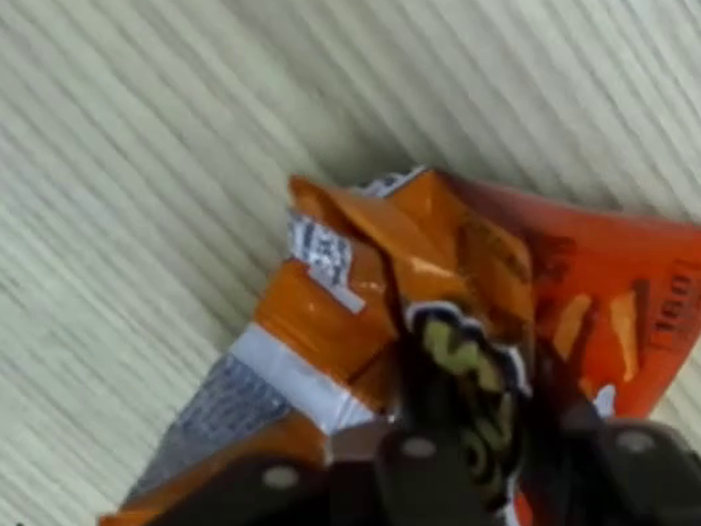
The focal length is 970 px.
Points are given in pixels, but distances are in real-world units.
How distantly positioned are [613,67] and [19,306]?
5.09 inches

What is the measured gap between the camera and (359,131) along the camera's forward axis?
0.638 feet

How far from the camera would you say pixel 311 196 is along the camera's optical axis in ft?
0.56

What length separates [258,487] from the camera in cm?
11.7

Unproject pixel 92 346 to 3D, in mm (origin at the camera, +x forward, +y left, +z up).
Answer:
(205, 55, -18)

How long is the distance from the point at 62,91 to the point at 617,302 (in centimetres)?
11.0

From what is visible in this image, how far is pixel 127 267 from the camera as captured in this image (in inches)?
7.87

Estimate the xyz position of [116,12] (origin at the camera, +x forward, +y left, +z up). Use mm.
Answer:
(182, 44, 47)

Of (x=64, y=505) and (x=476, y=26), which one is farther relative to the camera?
(x=64, y=505)

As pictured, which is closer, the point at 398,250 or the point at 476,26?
the point at 398,250

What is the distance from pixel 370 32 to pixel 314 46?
0.43 inches

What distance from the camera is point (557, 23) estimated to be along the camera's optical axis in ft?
0.62

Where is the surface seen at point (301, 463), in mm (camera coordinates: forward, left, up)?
(122, 6, -25)

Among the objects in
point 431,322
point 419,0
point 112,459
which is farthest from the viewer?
point 112,459

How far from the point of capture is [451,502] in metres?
0.11

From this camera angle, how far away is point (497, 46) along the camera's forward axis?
7.52 inches

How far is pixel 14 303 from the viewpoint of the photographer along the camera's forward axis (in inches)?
7.89

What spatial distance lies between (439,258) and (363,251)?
0.01 m

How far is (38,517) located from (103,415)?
3.1cm

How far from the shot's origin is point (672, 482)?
0.384 ft

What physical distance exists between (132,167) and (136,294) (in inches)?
1.08

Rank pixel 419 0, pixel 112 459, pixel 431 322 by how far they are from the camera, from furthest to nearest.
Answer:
1. pixel 112 459
2. pixel 419 0
3. pixel 431 322
